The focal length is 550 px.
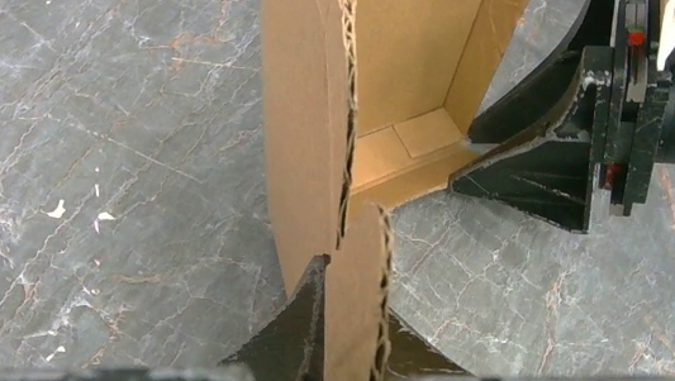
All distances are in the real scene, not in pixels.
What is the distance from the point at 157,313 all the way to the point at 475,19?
0.747ft

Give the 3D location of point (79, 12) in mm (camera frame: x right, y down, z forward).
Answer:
(-170, -117, 362)

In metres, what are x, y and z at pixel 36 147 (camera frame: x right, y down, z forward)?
(-0.171, -0.024, 0.312)

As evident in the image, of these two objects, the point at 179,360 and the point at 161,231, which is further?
the point at 161,231

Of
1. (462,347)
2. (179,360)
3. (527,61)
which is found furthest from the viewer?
(527,61)

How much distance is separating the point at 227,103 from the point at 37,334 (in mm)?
168

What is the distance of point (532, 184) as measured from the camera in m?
0.293

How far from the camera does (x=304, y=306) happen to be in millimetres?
106

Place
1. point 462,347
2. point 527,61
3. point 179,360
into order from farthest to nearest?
point 527,61, point 462,347, point 179,360

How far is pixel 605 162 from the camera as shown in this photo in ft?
0.814

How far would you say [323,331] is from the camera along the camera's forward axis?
93 mm

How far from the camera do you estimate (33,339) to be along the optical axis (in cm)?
26.4

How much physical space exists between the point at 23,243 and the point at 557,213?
0.284m

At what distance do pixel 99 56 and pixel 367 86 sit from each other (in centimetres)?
17.5

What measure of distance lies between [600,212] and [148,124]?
0.289m

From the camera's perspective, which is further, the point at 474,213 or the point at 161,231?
the point at 474,213

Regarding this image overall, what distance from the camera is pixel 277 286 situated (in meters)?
0.295

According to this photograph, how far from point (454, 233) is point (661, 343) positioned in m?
0.136

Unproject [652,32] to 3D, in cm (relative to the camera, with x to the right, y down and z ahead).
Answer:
(13.0, -6.5, 22.4)

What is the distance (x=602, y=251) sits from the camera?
13.24 inches

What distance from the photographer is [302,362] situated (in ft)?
0.259

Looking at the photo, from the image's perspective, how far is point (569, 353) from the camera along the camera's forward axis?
302 millimetres
